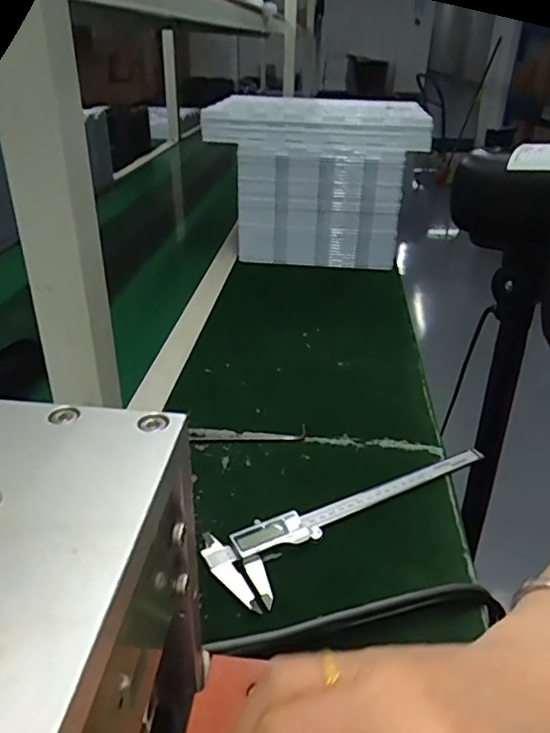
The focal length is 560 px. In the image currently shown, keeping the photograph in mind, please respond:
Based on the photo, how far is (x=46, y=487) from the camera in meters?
0.16

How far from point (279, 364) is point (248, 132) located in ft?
1.39

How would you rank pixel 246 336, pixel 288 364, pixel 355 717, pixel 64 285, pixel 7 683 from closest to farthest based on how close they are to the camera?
pixel 7 683 → pixel 355 717 → pixel 64 285 → pixel 288 364 → pixel 246 336

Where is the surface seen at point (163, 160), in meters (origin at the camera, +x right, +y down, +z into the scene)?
(-0.442, -0.814, 2.231)

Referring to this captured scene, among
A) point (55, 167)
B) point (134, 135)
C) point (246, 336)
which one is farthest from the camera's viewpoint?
point (134, 135)

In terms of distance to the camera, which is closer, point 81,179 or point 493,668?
point 493,668

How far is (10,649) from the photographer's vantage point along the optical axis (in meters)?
0.12

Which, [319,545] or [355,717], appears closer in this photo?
[355,717]

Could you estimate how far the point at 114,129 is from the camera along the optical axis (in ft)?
5.79

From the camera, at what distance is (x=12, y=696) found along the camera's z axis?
10.8cm

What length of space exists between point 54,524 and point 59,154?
278 mm

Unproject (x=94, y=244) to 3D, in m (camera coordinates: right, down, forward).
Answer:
(-0.129, -0.087, 0.405)

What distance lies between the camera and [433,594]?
0.40 m

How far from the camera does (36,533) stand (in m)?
0.14

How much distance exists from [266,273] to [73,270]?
0.61m

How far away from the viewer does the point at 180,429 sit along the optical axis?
0.18 metres

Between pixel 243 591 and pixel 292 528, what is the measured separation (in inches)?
2.55

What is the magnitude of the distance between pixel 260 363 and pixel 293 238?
0.34m

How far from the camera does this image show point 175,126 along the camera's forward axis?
85.32 inches

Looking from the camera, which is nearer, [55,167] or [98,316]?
[55,167]

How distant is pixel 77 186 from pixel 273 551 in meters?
0.30

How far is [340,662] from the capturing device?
0.20 metres

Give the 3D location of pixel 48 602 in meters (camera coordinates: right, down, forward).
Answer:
(-0.050, 0.052, 0.125)
